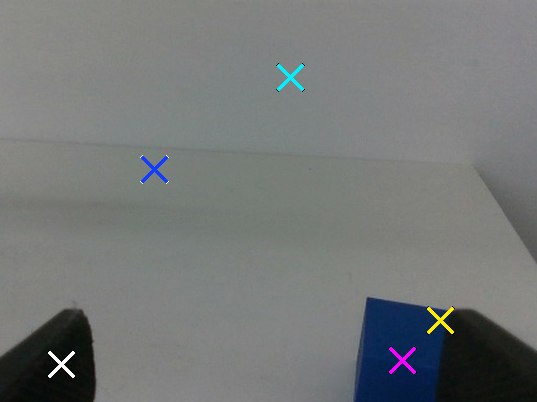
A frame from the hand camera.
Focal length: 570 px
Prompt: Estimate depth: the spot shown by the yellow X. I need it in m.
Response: 0.31m.

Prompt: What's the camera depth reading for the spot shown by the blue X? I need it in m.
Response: 0.60m.

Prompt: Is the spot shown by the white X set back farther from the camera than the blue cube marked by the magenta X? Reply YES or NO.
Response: NO.

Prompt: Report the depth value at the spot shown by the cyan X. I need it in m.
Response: 0.61m.

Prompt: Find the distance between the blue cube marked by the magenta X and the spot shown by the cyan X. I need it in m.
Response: 0.39m.

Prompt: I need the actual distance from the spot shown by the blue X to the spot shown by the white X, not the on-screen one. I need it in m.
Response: 0.51m.

